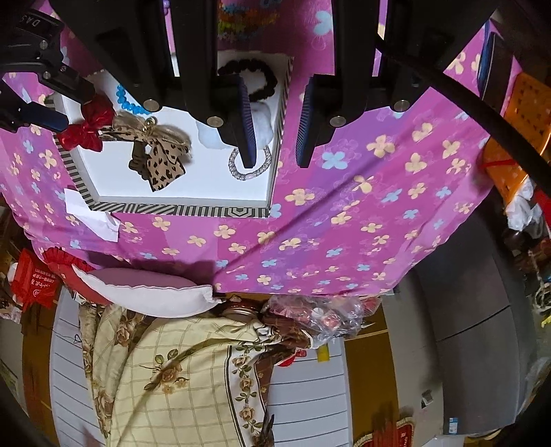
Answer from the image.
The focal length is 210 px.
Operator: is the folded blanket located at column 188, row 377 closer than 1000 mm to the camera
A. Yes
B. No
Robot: A.
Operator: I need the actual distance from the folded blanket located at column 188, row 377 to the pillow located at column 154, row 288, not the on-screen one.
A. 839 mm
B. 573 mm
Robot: B.
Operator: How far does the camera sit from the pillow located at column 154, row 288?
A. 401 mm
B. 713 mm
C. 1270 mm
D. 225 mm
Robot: A.
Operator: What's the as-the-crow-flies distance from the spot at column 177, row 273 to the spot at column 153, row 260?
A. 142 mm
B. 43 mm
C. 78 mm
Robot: C.
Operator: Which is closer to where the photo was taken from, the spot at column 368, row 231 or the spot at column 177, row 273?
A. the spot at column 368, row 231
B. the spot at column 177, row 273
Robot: A.
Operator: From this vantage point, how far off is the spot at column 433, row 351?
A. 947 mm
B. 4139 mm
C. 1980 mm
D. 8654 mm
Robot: A.
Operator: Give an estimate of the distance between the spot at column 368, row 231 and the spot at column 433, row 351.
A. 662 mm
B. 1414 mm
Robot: B.
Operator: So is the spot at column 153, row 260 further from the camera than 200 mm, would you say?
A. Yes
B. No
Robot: A.
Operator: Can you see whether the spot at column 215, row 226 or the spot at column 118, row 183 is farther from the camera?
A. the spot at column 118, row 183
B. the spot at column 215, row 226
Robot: B.
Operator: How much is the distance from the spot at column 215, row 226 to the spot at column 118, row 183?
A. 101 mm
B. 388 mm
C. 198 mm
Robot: C.
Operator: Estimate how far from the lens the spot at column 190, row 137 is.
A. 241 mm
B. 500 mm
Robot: A.
